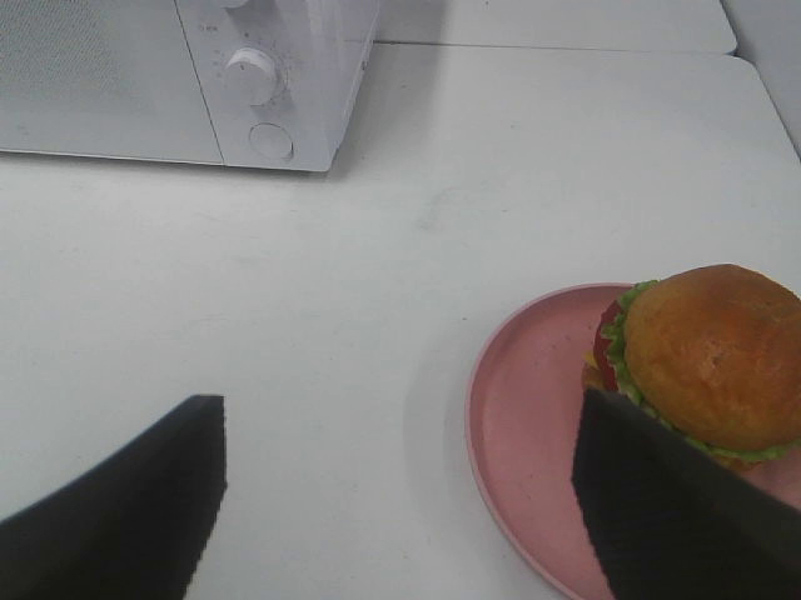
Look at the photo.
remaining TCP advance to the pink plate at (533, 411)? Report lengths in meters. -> Something like 0.235 m.
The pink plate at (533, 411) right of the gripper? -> yes
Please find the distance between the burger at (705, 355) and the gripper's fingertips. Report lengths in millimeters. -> About 243 mm from the burger at (705, 355).
